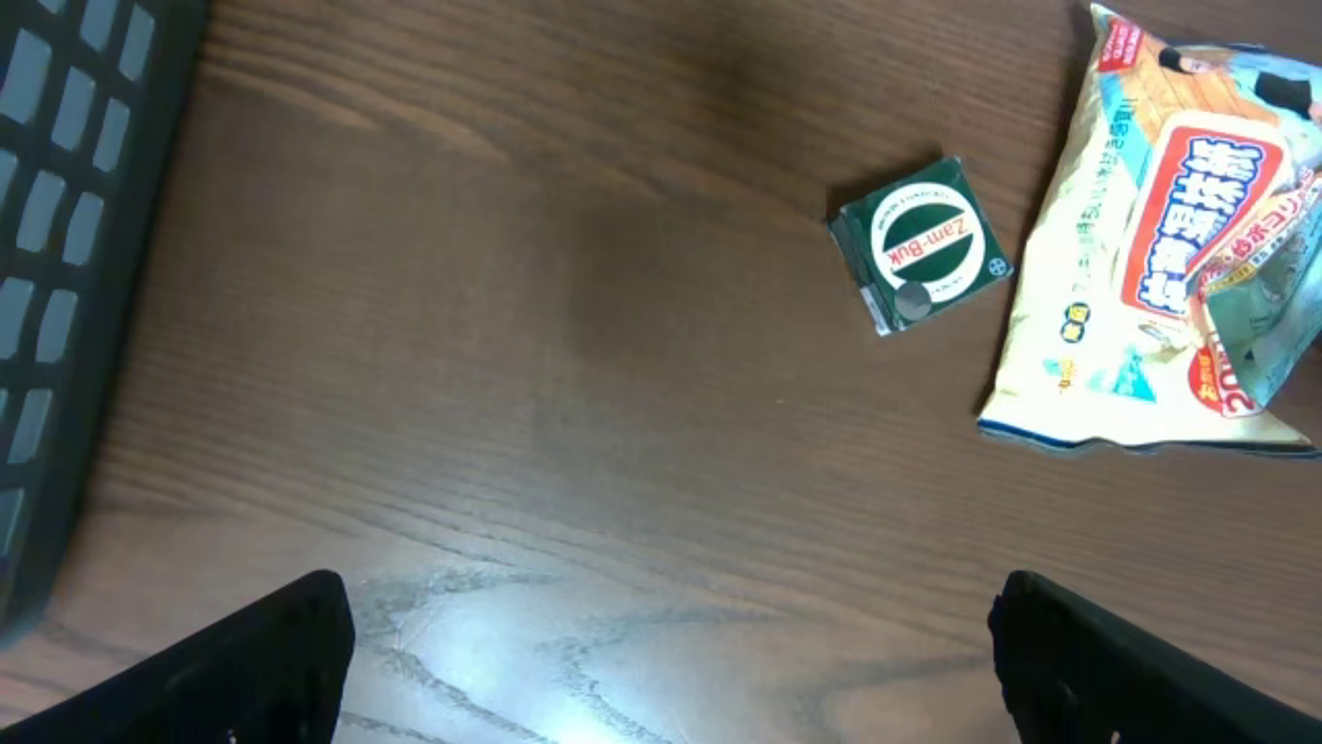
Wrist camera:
**Can I get the width of the green pack?**
0.065 m

**How far does the green pack at pixel (916, 238) sit from the snack bag at pixel (1190, 158)?**
0.119 m

